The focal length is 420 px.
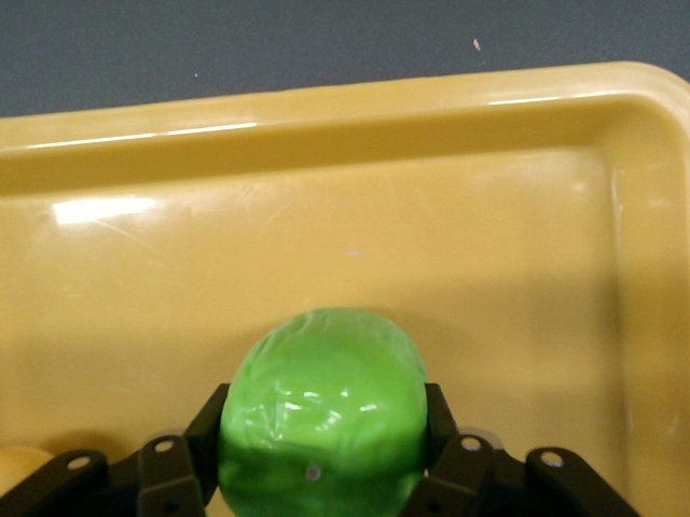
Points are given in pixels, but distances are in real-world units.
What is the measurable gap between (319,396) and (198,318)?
9.8 centimetres

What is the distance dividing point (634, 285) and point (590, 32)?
111 millimetres

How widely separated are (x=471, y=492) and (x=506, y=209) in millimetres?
127

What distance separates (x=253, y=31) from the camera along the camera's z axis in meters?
0.182

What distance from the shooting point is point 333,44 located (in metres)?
0.182

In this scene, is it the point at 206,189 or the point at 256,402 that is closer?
the point at 256,402

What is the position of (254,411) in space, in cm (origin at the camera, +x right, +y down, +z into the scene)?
(-2.5, 4.1, 11.2)

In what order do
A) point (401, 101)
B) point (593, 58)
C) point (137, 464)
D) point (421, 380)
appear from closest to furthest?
1. point (137, 464)
2. point (421, 380)
3. point (401, 101)
4. point (593, 58)

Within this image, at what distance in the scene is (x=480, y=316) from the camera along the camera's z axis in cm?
18.4

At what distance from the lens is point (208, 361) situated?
18.7 cm

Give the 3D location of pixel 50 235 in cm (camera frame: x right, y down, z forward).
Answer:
(-13.5, -1.1, 18.8)

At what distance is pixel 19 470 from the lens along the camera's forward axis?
149 millimetres

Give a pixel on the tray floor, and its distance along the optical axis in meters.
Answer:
[323,238], 0.185 meters

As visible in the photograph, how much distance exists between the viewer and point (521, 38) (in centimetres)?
18.0

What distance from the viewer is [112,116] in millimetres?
161

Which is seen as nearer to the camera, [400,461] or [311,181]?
[400,461]

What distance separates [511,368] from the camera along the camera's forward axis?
7.27 inches

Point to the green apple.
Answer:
(322, 416)

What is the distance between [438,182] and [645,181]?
83 millimetres
